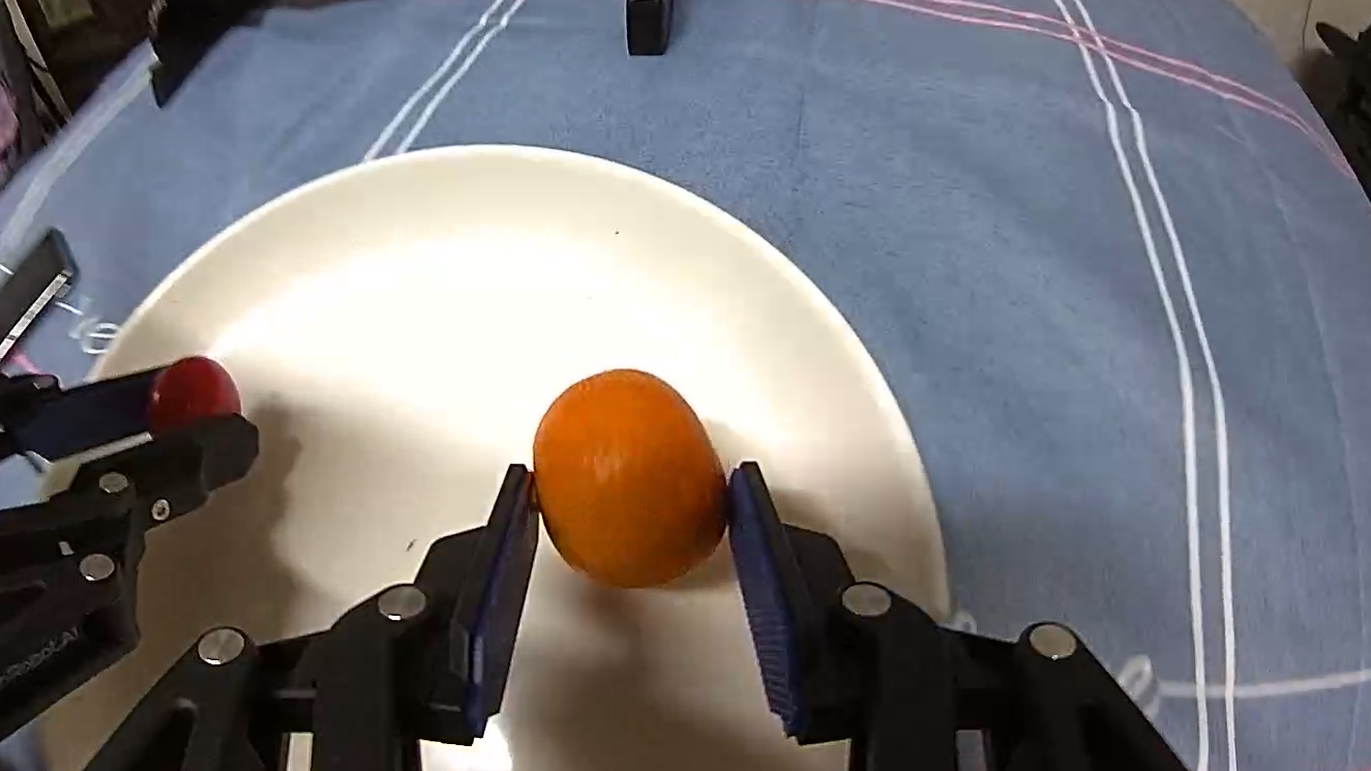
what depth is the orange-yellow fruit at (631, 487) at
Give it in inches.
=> About 4 in.
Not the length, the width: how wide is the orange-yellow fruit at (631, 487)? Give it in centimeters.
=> About 3 cm.
